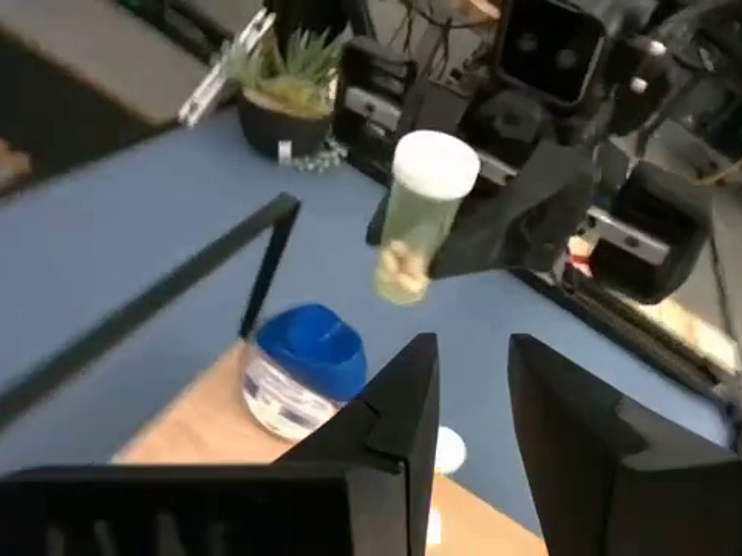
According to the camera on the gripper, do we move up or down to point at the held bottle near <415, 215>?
up
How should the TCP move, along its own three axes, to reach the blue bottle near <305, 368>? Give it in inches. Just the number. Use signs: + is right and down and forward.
-3.2, +3.3, +5.4
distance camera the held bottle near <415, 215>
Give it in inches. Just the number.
6.4
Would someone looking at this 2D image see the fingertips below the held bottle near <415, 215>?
yes
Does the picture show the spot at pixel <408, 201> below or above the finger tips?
above
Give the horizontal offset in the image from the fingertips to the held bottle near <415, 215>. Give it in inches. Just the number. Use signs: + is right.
-0.7
